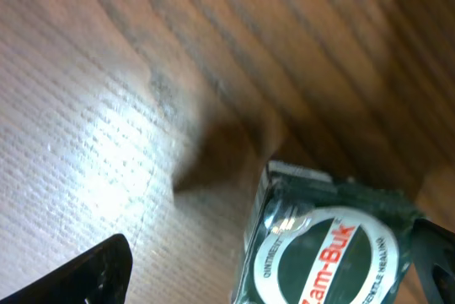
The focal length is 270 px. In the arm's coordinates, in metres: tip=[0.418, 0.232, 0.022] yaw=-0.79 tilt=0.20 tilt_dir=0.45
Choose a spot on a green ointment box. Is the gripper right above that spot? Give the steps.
Green ointment box: pixel (327, 252)
Spot straight below the gripper: (261, 245)
Offset right in the picture ~ 0.024 m
Offset up in the picture ~ -0.003 m
Picture right, in the arm's axes = (cos(yaw), sin(yaw)) = (cos(-0.79), sin(-0.79)) = (0.704, -0.710)
Picture up, in the arm's axes = (-sin(yaw), cos(yaw)) = (0.710, 0.704)
Move = offset right * picture right + offset up * picture up = 0.024 * (0.704, -0.710) + (-0.003) * (0.710, 0.704) = (0.015, -0.019) m
New position = tip + move = (0.418, 0.232) + (0.015, -0.019) = (0.433, 0.213) m
Length of the move = sqrt(0.015**2 + (-0.019)**2) = 0.024 m
Lined up (within 0.02 m)? 0.024 >= 0.02, so no
